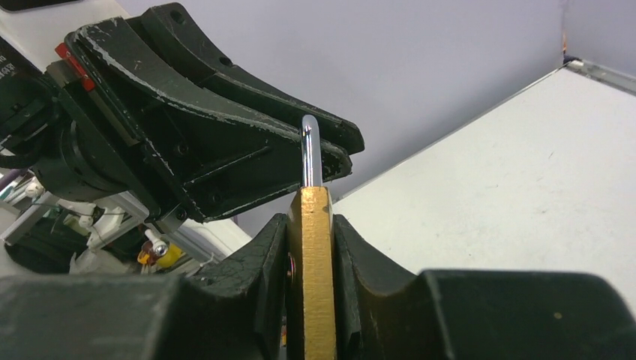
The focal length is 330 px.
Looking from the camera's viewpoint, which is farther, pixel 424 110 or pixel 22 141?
pixel 424 110

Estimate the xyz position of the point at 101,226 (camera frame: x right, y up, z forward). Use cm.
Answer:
(-84.2, -18.3, 126.8)

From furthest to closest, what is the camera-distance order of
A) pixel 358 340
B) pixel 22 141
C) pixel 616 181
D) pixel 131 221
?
pixel 131 221, pixel 616 181, pixel 22 141, pixel 358 340

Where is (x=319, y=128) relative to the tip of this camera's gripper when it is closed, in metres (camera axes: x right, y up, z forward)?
(0.005, 0.042, 0.000)

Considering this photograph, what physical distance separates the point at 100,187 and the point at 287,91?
0.547 metres

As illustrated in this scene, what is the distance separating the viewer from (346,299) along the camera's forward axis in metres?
0.083

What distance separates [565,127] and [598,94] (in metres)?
0.102

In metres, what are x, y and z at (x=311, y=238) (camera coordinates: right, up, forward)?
(-0.001, -0.019, 0.103)

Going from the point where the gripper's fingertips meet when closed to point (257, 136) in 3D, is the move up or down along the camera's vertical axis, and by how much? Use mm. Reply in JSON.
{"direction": "up", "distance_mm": 36}

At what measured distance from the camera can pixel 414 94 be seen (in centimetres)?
75.6

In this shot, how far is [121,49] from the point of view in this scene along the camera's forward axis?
130 mm

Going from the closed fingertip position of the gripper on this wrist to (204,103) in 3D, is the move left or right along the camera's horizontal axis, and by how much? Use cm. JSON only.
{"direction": "left", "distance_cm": 4.4}

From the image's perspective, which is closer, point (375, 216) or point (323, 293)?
point (323, 293)

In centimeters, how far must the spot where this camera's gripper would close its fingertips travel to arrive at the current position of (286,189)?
1.7

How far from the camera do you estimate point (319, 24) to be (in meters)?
0.618

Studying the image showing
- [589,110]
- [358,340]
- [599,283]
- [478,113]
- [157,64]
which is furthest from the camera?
[478,113]

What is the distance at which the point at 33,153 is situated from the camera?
181 millimetres

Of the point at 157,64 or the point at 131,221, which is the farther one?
the point at 131,221

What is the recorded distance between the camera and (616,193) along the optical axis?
1.712ft

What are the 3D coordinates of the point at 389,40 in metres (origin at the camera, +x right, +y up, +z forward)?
(0.152, 0.285, 0.667)

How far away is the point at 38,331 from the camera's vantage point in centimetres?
3.0

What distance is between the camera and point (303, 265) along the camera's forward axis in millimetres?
98

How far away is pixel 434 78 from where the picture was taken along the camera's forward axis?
0.743 metres

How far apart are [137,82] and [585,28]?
0.905 meters

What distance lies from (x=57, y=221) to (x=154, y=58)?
245.3cm

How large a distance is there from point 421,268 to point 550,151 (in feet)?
1.117

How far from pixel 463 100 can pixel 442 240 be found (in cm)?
37.6
